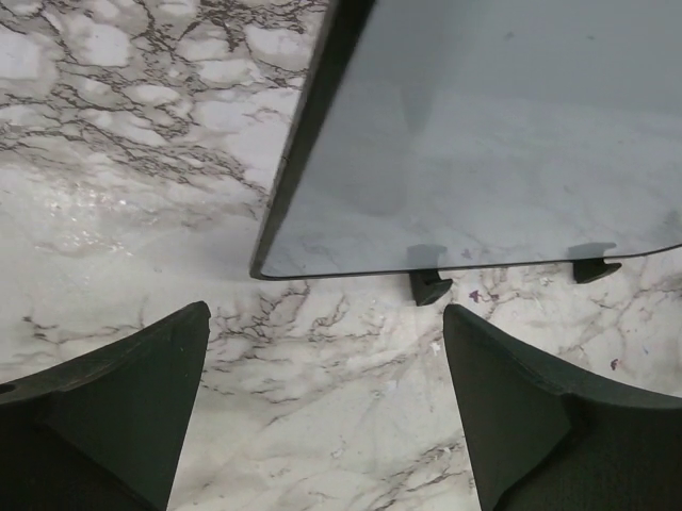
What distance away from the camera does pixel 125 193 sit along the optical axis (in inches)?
8.67

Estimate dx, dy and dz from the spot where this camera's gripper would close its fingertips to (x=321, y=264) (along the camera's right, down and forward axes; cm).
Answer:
(-0.5, -1.7, 6.6)

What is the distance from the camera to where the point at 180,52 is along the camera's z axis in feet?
0.733

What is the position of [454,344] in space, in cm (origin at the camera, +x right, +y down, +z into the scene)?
(3.6, 2.7, 13.5)

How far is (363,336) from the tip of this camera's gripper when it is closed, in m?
0.125

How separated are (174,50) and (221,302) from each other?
0.140 metres

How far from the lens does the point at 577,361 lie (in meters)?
0.329

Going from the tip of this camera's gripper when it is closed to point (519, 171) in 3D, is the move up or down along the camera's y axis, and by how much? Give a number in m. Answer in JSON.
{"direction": "up", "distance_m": 0.046}

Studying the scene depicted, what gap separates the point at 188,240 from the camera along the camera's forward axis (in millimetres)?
232

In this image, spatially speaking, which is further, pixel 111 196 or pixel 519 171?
pixel 111 196

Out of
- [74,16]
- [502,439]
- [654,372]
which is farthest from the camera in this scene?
[654,372]

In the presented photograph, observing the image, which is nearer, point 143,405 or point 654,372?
point 143,405

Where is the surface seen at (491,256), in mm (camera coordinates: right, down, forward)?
(87, -3, 247)

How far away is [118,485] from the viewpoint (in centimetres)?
8.9

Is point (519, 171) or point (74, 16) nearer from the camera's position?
point (519, 171)

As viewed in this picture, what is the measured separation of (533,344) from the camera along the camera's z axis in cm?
31.4

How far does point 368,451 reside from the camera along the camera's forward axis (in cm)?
27.6

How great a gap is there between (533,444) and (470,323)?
0.044 meters

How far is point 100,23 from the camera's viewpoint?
211mm

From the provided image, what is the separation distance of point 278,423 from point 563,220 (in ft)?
0.639

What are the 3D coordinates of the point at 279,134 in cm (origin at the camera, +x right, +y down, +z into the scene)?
(-3.8, -7.4, 24.3)

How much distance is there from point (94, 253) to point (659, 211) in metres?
0.282

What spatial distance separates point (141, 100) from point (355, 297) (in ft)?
0.539

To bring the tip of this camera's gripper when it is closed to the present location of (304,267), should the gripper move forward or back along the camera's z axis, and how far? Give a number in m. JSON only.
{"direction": "forward", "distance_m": 0.067}

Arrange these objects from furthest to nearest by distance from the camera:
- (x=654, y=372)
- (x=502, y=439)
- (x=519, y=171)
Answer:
1. (x=654, y=372)
2. (x=519, y=171)
3. (x=502, y=439)

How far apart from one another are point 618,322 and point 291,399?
0.274 meters

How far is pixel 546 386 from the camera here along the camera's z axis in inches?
3.00
